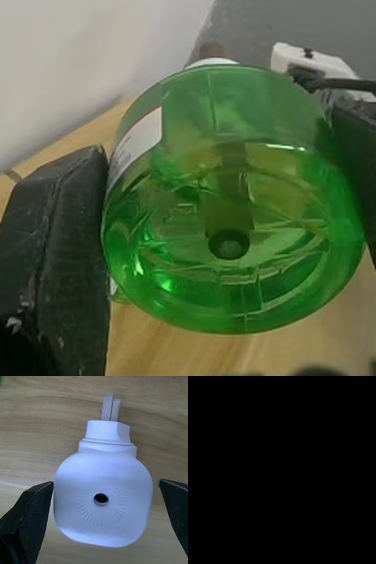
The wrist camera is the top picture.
What depth does the camera see the point at [242, 312] at?
a) 8 in b) 2 in c) 15 in d) 4 in
-> d) 4 in
I'd like the distance from the camera to the point at [276, 154].
a) 4 in b) 1 in c) 2 in
-> a) 4 in
Depth of the point at [191, 238] from the viewer?
a) 2 in b) 4 in
-> b) 4 in
what is distance of the green liquid bottle at [233, 220] to the camera
a) 3 in b) 1 in c) 2 in d) 4 in
-> d) 4 in
For this image, is the point at [347, 227] less than 8 in away from the camera?
a) No b) Yes
-> b) Yes
Can you estimate how far the point at [242, 312] is from the point at [241, 178]?
a) 1 in b) 2 in
-> a) 1 in
